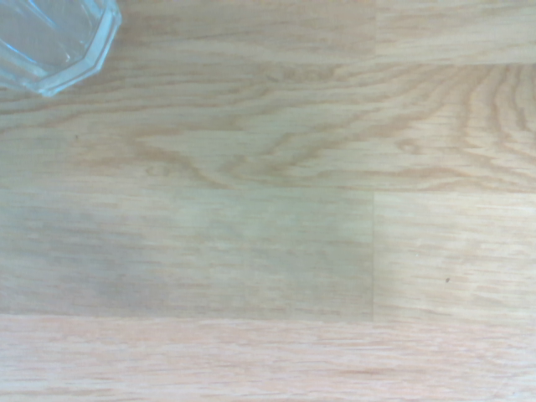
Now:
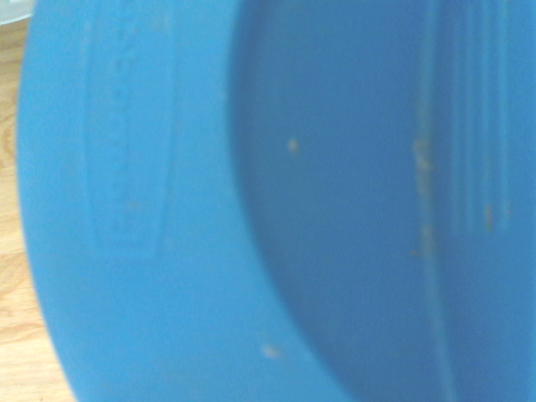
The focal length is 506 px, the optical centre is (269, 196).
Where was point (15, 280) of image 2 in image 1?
[431, 103]
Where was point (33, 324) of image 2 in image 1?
[449, 171]
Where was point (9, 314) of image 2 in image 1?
[416, 150]
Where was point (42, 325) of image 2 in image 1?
[464, 174]
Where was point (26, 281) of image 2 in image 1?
[447, 108]
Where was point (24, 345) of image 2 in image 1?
[432, 198]
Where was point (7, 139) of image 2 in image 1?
out of view
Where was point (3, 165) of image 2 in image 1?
out of view
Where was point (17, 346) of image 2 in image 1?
[421, 198]
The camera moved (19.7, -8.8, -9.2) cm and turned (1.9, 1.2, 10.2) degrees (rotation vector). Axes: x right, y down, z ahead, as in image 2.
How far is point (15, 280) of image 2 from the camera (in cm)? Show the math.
Same point in image 1: (431, 103)
Lens distortion: small
With the camera's turn undone = (431, 103) rotated by (-1.9, -1.2, -10.2) degrees = (401, 95)
Parallax in x = 401 − 15 = 386 px
Pixels from centre = 401 − 269 = 132 px
Depth = (focal length × move right − pixels from centre × move ahead) ÷ parallax = (506 × 19.7 − 132 × (-9.2)) ÷ 386 = (9968.2 − (-1214.4)) ÷ 386 = 11182.6 ÷ 386 = 29.0 cm
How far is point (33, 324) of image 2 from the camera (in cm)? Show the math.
Same point in image 1: (449, 171)
Lens distortion: small
With the camera's turn undone = (449, 171) rotated by (-1.9, -1.2, -10.2) degrees = (431, 158)
Parallax in x = 431 − 33 = 398 px
Pixels from centre = 431 − 269 = 162 px
Depth = (focal length × move right − pixels from centre × move ahead) ÷ parallax = (506 × 19.7 − 162 × (-9.2)) ÷ 398 = (9968.2 − (-1490.4)) ÷ 398 = 11458.6 ÷ 398 = 28.8 cm
